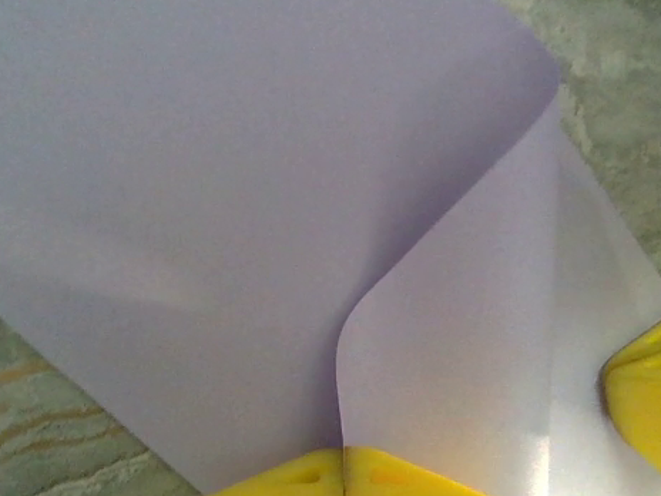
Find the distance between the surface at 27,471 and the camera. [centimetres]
8 centimetres

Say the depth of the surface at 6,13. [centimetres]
8 centimetres

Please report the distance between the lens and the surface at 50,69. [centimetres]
8 centimetres

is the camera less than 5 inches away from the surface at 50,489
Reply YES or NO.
YES

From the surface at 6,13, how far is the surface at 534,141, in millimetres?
94 millimetres

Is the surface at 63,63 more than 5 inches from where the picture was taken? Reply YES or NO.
NO

